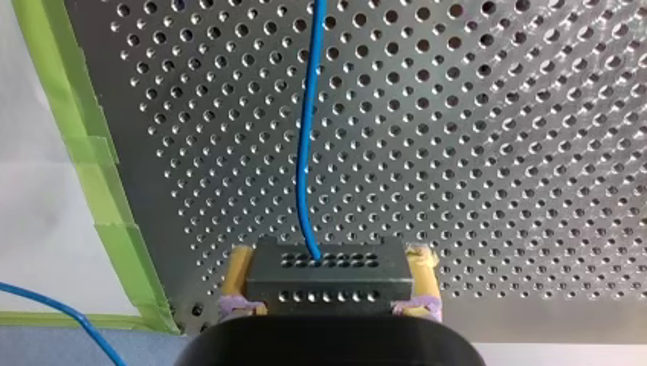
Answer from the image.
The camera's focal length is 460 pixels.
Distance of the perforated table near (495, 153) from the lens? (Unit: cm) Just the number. 33.8
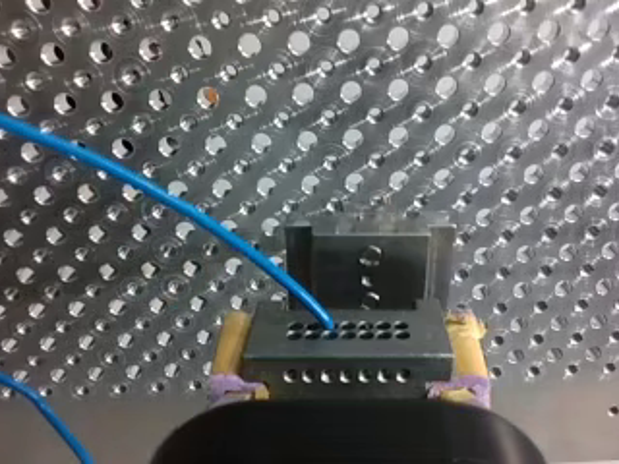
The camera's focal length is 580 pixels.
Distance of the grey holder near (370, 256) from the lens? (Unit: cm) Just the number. 13.6
